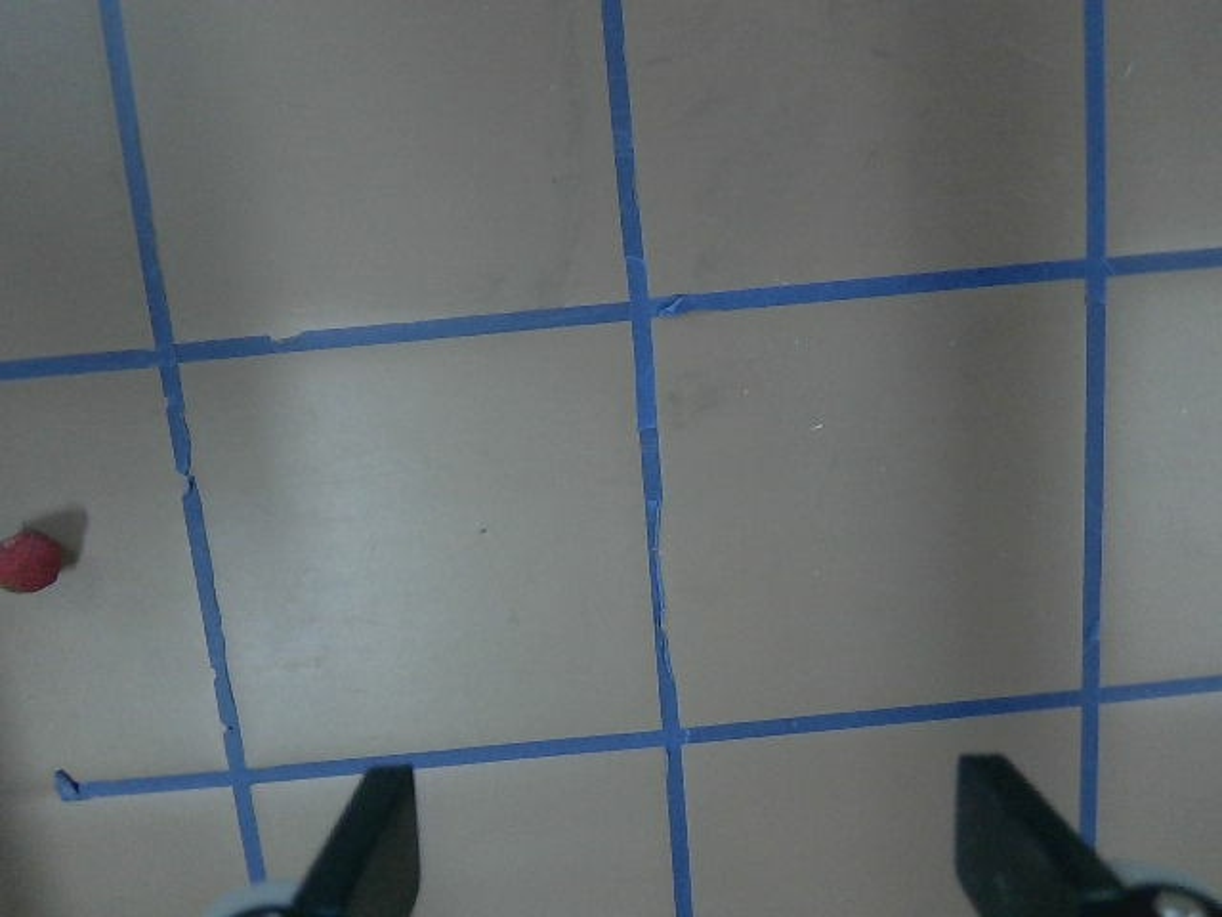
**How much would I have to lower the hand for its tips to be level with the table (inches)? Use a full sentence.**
The fingertips are 12 inches off the table.

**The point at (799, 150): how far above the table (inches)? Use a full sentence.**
Relative to the table, the height of the point at (799, 150) is 0 inches.

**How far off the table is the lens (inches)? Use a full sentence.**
The camera is 18 inches above the table.

